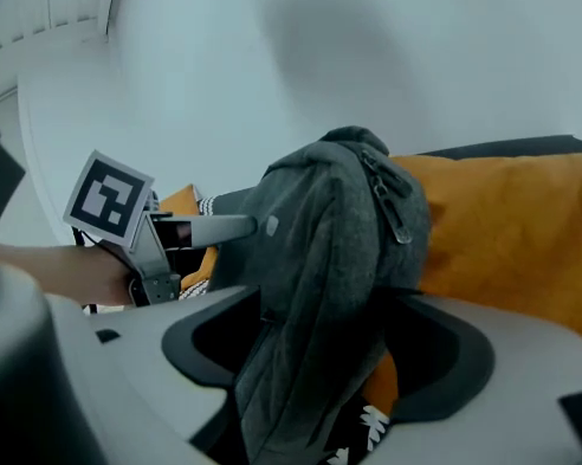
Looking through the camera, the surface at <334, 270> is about 10 cm away.
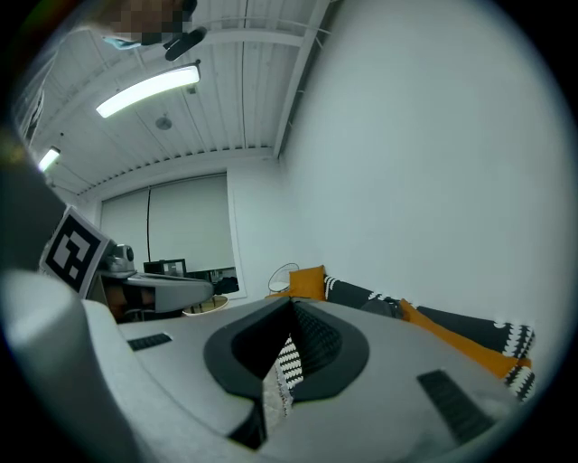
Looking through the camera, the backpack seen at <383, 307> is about 46 cm away.
